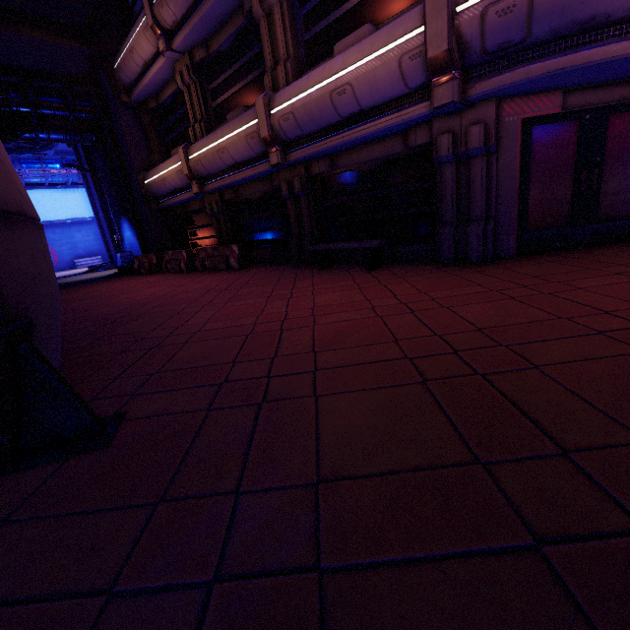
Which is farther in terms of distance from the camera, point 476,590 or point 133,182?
point 133,182

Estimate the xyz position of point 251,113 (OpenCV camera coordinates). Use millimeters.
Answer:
(-1795, -5692, 8906)

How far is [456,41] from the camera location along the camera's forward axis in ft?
16.8

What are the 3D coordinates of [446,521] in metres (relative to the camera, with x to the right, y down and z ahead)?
(0.59, 0.92, 1.41)

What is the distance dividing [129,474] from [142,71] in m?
16.8

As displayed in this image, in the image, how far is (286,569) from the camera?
1.31m

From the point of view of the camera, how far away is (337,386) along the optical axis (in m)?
2.65

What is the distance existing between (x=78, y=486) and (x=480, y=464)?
2.38m

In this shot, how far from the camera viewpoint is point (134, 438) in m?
2.35

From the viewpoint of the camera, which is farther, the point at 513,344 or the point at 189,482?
the point at 513,344

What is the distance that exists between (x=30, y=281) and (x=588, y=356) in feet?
14.9

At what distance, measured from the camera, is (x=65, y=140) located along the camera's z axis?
1728 cm

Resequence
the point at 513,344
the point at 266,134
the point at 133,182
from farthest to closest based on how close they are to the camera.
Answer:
the point at 133,182
the point at 266,134
the point at 513,344

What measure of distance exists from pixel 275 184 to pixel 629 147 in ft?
28.3

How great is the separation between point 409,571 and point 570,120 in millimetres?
7969

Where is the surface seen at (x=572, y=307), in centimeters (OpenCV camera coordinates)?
(291, -8, 357)

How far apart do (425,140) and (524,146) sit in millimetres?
1855

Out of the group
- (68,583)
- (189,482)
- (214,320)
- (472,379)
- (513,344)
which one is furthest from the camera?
(214,320)

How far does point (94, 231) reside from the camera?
31.2m

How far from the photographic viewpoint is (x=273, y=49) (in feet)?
28.9

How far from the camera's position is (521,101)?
5754 mm

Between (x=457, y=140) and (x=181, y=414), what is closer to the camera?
(x=181, y=414)

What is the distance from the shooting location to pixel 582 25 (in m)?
4.56
